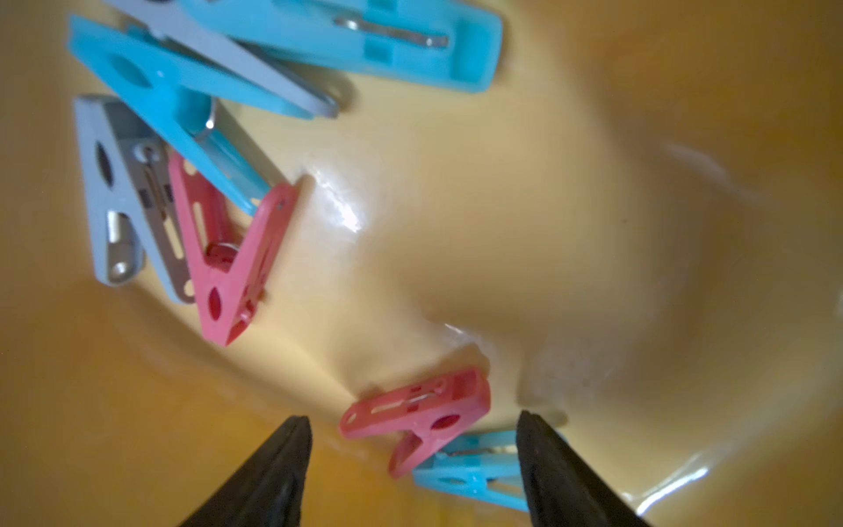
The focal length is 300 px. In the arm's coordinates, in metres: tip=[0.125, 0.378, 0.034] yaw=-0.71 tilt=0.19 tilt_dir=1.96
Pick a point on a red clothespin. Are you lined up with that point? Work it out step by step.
Red clothespin: pixel (434, 409)
Spot straight below the gripper: (418, 422)
Error right in the image ≈ 0.005 m
Error up in the image ≈ 0.008 m
Image right, in the arm's axes = (cos(yaw), sin(yaw)) = (cos(-0.71), sin(-0.71)) = (0.758, -0.652)
Image up, in the arm's axes = (-sin(yaw), cos(yaw)) = (0.652, 0.758)
Move = error right * image right + error up * image up = 0.005 * (0.758, -0.652) + 0.008 * (0.652, 0.758) = (0.009, 0.003) m
Goal = tip + move = (0.125, 0.378) + (0.009, 0.003) = (0.134, 0.381) m
Distance to move = sqrt(0.009^2 + 0.003^2) = 0.009 m
Lined up (within 0.02 m)? 0.009 < 0.02, so yes
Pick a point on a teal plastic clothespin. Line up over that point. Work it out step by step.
Teal plastic clothespin: pixel (431, 42)
Spot straight below the gripper: (418, 422)
Error right in the image ≈ 0.002 m
Error up in the image ≈ 0.098 m
Image right, in the arm's axes = (cos(yaw), sin(yaw)) = (cos(-0.71), sin(-0.71)) = (0.758, -0.652)
Image up, in the arm's axes = (-sin(yaw), cos(yaw)) = (0.652, 0.758)
Move = error right * image right + error up * image up = 0.002 * (0.758, -0.652) + 0.098 * (0.652, 0.758) = (0.065, 0.073) m
Goal = tip + move = (0.125, 0.378) + (0.065, 0.073) = (0.190, 0.451) m
Distance to move = sqrt(0.065^2 + 0.073^2) = 0.098 m
Lined up to begin with (within 0.02 m)? 0.098 >= 0.02, so no
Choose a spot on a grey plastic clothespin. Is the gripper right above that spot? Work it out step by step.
Grey plastic clothespin: pixel (121, 149)
Spot straight below the gripper: (418, 422)
Error right in the image ≈ -0.077 m
Error up in the image ≈ 0.079 m
Image right, in the arm's axes = (cos(yaw), sin(yaw)) = (cos(-0.71), sin(-0.71)) = (0.758, -0.652)
Image up, in the arm's axes = (-sin(yaw), cos(yaw)) = (0.652, 0.758)
Move = error right * image right + error up * image up = -0.077 * (0.758, -0.652) + 0.079 * (0.652, 0.758) = (-0.007, 0.110) m
Goal = tip + move = (0.125, 0.378) + (-0.007, 0.110) = (0.118, 0.488) m
Distance to move = sqrt((-0.007)^2 + 0.110^2) = 0.110 m
Lined up (within 0.02 m)? 0.110 >= 0.02, so no
